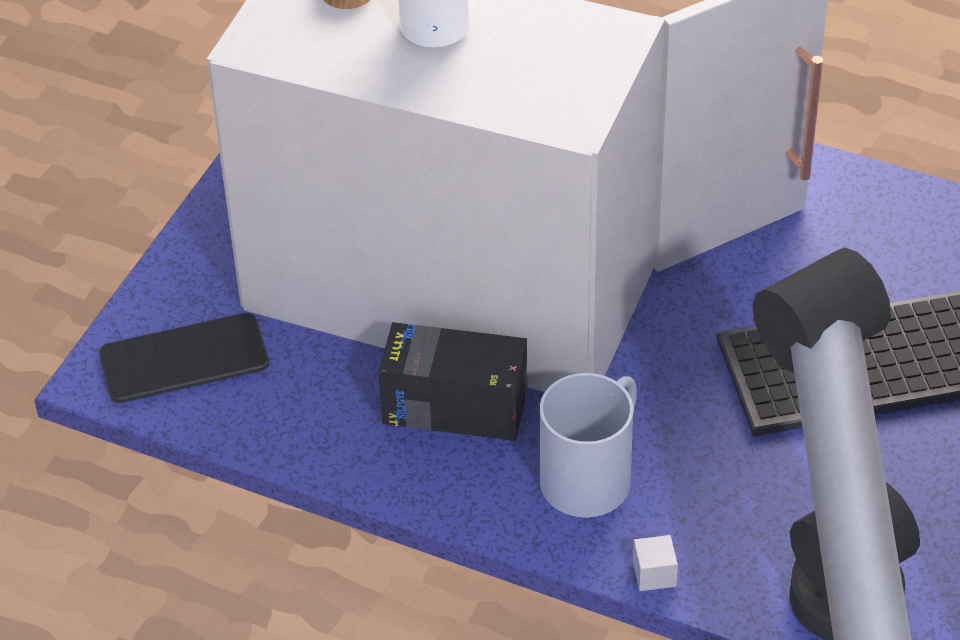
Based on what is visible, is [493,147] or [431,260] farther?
[431,260]

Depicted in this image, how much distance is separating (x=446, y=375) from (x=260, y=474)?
20.4 centimetres

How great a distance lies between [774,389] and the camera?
2.357 metres

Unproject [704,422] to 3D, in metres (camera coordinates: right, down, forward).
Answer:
(0.218, 0.099, 2.353)

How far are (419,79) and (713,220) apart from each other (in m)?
0.420

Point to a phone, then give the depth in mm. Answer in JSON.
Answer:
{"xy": [183, 357], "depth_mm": 2414}

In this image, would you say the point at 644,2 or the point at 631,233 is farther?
the point at 644,2

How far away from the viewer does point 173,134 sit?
3860mm

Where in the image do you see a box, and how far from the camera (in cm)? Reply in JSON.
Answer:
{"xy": [453, 381], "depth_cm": 229.3}

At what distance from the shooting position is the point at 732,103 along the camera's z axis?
2.366 m

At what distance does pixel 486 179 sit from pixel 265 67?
0.746 feet

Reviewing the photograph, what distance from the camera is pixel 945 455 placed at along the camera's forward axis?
2319mm

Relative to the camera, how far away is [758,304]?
201.1cm

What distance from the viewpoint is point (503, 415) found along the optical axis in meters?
2.316

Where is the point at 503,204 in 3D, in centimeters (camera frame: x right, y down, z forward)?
(2.1, -10.5, 221.3)

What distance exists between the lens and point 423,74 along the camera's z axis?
2204mm

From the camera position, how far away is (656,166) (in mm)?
2380

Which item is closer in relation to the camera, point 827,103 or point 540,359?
point 540,359

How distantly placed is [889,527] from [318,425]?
669mm
